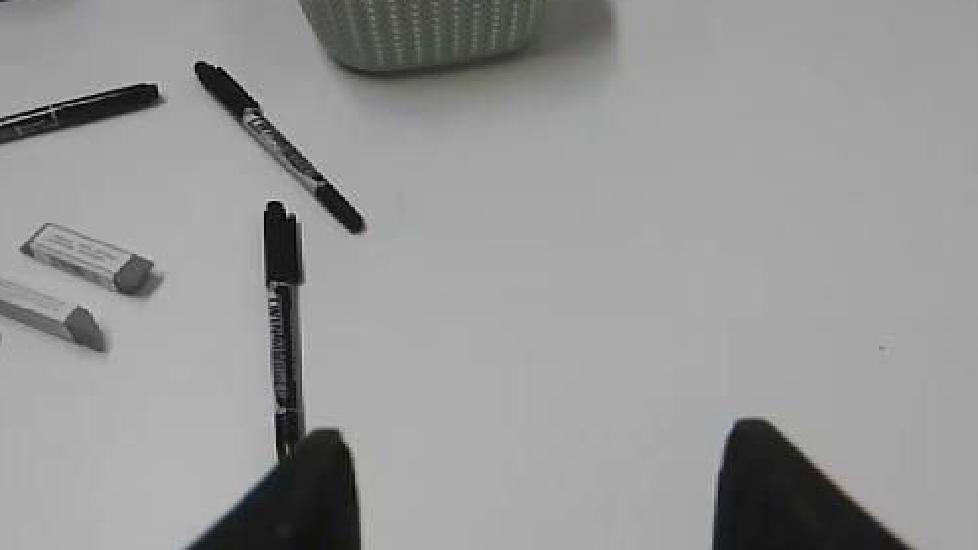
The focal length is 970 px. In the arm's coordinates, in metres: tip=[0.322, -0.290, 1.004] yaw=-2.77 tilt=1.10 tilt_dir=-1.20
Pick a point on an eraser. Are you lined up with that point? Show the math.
Eraser: pixel (56, 245)
Going straight down, the gripper lands: below the image
Error right in the image ≈ -0.205 m
Error up in the image ≈ 0.231 m
Image right, in the arm's axes = (cos(yaw), sin(yaw)) = (cos(-2.77), sin(-2.77)) = (-0.932, -0.363)
Image up, in the arm's axes = (-sin(yaw), cos(yaw)) = (0.363, -0.932)
Move = error right · image right + error up · image up = -0.205 · (-0.932, -0.363) + 0.231 · (0.363, -0.932) = (0.275, -0.141) m
Target = tip + move = (0.322, -0.290) + (0.275, -0.141) = (0.597, -0.431) m
Length of the move = √(0.275² + (-0.141)²) = 0.309 m
Lined up (within 0.02 m)? 0.309 ≥ 0.02, so no
